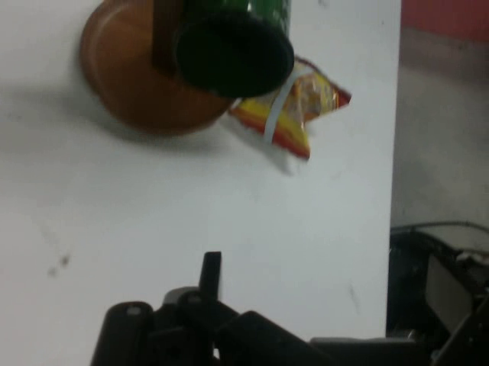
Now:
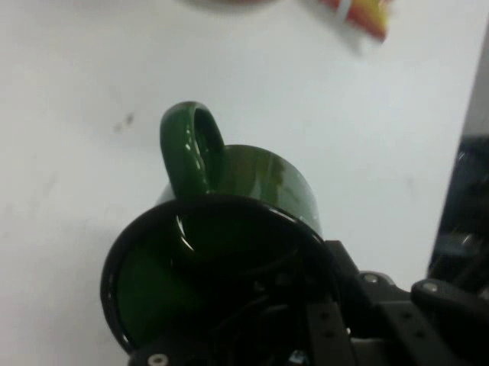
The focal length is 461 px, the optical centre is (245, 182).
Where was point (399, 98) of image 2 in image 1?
[330, 208]
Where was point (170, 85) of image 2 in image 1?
[107, 218]
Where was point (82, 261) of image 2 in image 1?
out of view
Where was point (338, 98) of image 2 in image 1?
[275, 214]
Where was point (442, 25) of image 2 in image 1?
[356, 140]
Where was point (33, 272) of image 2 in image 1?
out of view
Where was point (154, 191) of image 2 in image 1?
[96, 333]
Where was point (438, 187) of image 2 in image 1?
[381, 289]
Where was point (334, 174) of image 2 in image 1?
[282, 288]
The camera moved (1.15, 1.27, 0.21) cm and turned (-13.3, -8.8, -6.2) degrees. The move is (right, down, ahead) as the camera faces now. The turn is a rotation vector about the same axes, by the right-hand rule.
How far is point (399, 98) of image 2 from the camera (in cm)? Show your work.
Same point in image 1: (330, 208)
Lens distortion: small
With the camera's turn undone = (330, 208) rotated by (13.3, 8.8, 6.2) degrees = (410, 113)
Disparity in y = 113 - 98 = 15 px
Pixels from centre = 113 - 182 = -69 px
Depth = (focal length · move down - pixels from centre · move ahead) / disparity = (461 · 1.27 - (-69) · 0.21) / 15 = (585.47 - (-14.49)) / 15 = 599.96 / 15 = 40.0 cm
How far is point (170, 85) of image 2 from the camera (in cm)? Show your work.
Same point in image 1: (107, 218)
Lens distortion: small
With the camera's turn undone = (107, 218) rotated by (13.3, 8.8, 6.2) degrees = (183, 100)
Disparity in y = 100 - 85 = 15 px
Pixels from centre = 100 - 182 = -82 px
Depth = (focal length · move down - pixels from centre · move ahead) / disparity = (461 · 1.27 - (-82) · 0.21) / 15 = (585.47 - (-17.22)) / 15 = 602.69 / 15 = 40.2 cm
